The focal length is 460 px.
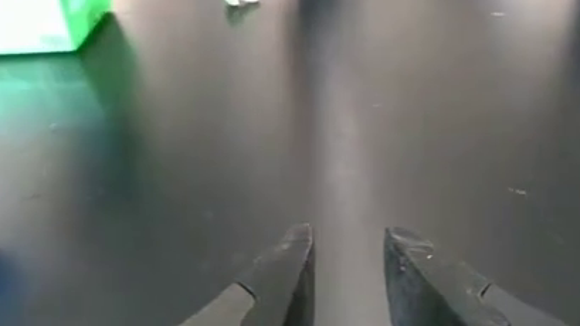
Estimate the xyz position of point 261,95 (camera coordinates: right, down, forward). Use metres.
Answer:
(-0.020, -0.047, 0.327)

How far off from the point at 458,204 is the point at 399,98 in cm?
9.9

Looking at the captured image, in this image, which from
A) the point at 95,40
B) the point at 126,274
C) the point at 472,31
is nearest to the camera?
the point at 126,274

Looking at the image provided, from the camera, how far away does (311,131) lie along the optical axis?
294 millimetres

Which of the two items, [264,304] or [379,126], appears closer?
[264,304]

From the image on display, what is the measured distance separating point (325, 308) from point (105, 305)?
0.102 metres

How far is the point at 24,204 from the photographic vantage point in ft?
0.888

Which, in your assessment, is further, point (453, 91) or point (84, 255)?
point (453, 91)

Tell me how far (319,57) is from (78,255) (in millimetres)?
220

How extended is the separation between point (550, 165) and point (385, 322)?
13.7 centimetres

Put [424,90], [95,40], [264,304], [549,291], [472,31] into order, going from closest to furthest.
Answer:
[264,304] < [549,291] < [424,90] < [472,31] < [95,40]

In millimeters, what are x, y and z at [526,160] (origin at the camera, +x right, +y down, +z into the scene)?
(135, -1, 255)

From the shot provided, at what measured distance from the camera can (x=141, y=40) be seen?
0.407m

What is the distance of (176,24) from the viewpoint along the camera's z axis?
16.67 inches

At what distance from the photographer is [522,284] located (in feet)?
0.656

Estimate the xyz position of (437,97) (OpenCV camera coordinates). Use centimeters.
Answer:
(10.0, -4.5, 30.7)

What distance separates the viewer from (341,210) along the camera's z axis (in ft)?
0.797

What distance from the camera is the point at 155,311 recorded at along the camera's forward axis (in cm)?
21.0

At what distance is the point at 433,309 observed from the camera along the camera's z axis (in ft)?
0.243

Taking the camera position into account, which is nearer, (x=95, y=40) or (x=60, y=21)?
(x=60, y=21)

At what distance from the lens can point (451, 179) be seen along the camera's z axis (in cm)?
25.1

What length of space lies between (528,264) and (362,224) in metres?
0.080

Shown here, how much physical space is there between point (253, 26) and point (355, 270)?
0.868 feet
